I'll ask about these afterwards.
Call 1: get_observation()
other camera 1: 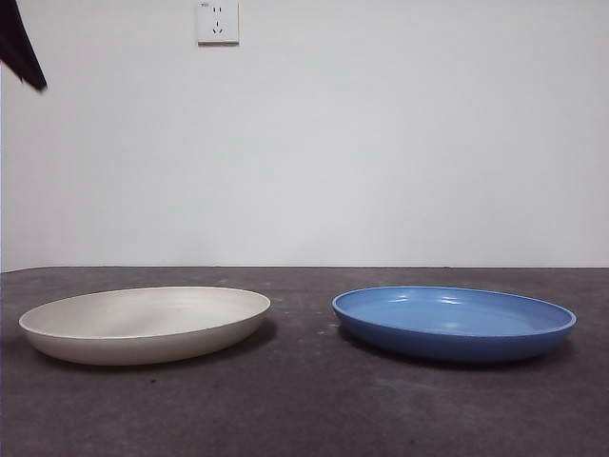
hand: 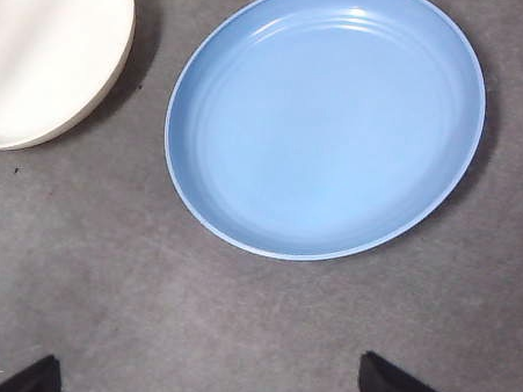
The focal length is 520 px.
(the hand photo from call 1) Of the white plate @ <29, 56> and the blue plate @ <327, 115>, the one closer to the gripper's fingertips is the blue plate.
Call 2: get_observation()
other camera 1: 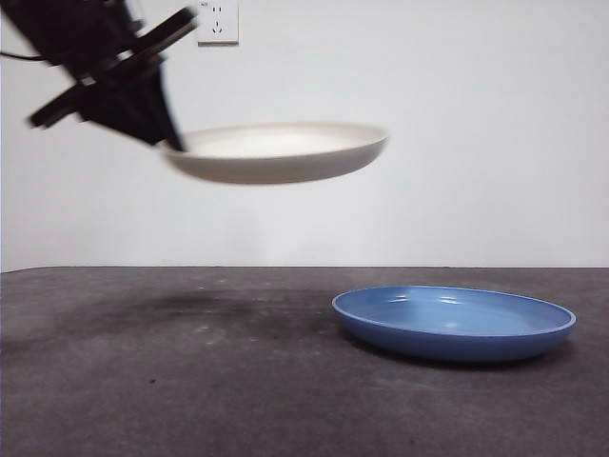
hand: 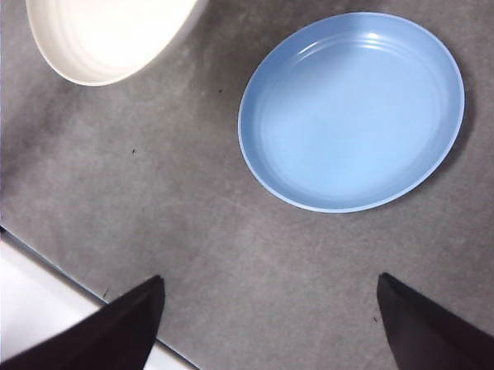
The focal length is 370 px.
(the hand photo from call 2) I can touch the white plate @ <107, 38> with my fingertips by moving 5.8 inches to the left, 3.3 inches up and 10.3 inches forward.
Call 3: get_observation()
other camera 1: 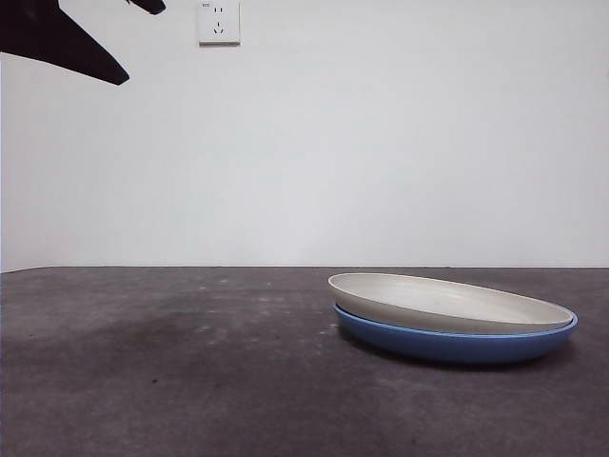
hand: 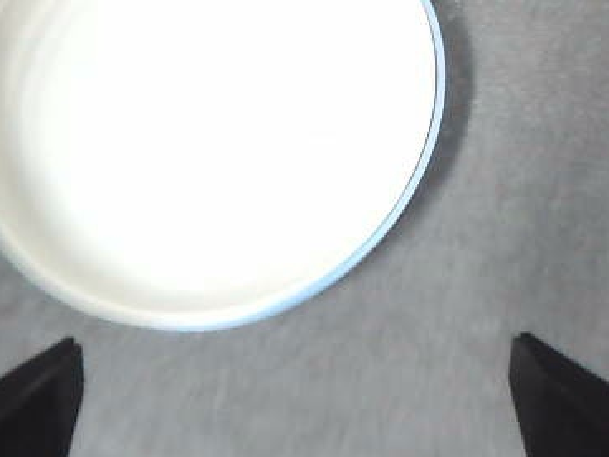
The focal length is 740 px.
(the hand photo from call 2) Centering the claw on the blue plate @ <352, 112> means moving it 3.0 inches to the right and 0.7 inches up.
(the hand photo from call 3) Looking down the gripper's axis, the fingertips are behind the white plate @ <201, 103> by 9.1 inches.
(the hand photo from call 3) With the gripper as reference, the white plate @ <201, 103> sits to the left.
